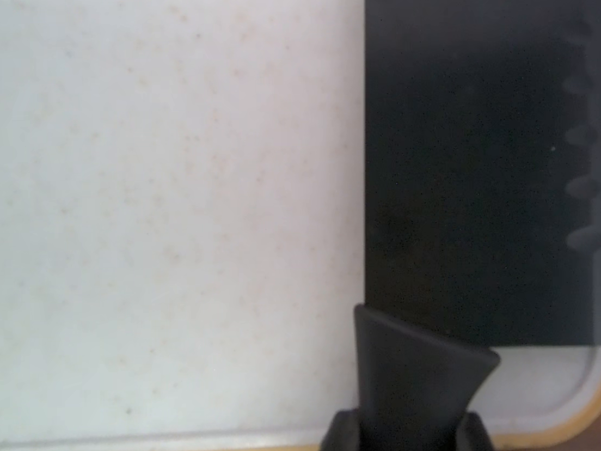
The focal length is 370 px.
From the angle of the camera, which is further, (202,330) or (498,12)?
(202,330)

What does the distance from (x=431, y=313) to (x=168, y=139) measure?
3.40 inches

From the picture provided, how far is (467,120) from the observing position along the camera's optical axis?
8.9cm

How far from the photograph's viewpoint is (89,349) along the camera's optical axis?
121 millimetres

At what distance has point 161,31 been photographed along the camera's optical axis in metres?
0.115

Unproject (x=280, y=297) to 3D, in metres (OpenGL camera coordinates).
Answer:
(-0.004, -0.019, -0.109)

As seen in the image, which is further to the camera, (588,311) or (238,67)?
(238,67)

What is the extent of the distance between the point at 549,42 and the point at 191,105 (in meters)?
0.101

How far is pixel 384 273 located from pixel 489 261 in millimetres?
28

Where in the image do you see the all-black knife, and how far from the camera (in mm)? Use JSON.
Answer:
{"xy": [478, 139], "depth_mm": 88}

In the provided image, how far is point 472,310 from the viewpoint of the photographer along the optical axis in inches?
3.49

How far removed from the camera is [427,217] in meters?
0.092

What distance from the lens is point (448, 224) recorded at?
0.091m

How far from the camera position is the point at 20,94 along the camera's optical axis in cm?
12.4

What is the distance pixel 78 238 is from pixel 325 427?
0.281 feet

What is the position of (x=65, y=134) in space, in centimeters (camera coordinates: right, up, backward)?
(-6.3, 2.4, -12.2)

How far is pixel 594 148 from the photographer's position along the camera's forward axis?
82 millimetres
